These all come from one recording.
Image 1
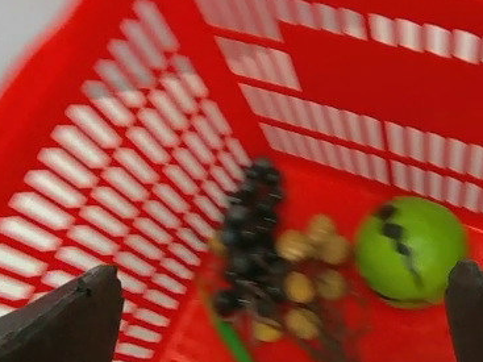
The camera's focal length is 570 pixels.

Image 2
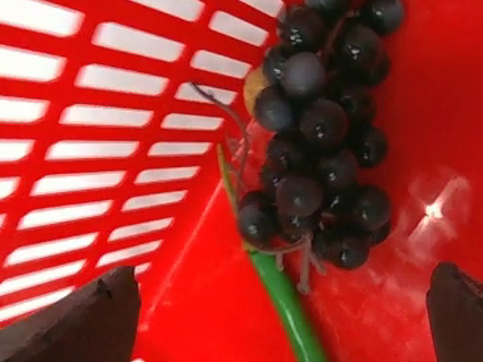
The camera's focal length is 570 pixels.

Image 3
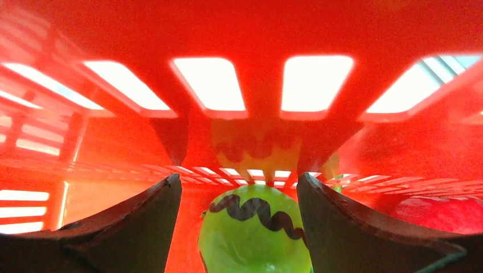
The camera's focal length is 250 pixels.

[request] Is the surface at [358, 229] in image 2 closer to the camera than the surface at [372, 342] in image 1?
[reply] Yes.
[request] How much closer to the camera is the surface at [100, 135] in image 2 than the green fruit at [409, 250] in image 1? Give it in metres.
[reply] 0.161 meters.
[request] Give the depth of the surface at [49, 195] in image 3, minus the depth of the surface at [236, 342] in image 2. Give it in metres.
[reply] -0.058 meters.
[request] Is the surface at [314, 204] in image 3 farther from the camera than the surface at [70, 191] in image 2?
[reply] No.
